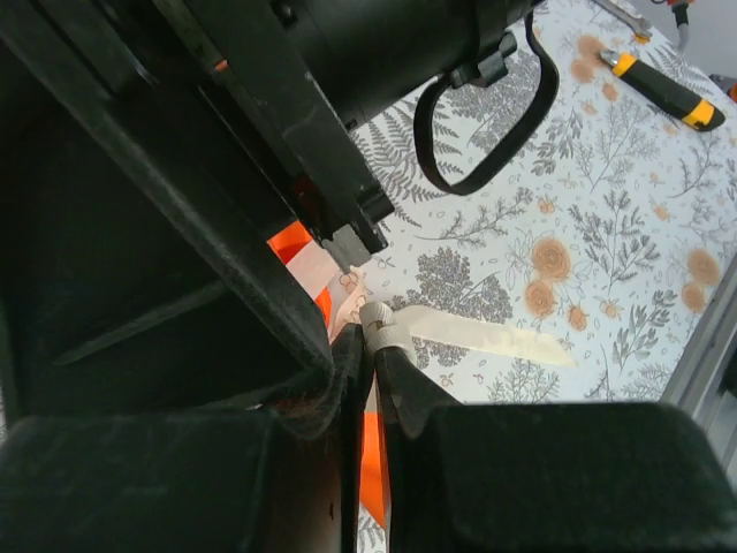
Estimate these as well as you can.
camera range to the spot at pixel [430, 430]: 3.3 cm
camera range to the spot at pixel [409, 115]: 40.6 cm
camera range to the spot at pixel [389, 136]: 39.3 cm
